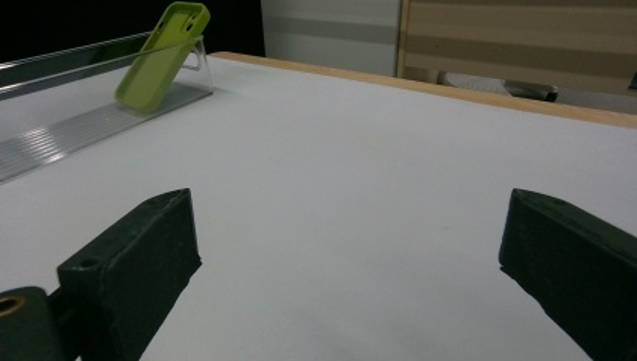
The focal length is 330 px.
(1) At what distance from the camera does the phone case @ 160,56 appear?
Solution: 37.0 centimetres
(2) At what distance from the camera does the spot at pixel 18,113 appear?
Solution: 29.2 centimetres
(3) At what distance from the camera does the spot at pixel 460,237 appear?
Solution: 20.9 centimetres
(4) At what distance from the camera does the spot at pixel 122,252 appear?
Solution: 6.0 centimetres
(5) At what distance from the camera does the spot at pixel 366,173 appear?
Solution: 27.2 centimetres
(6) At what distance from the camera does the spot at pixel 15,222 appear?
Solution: 24.7 centimetres
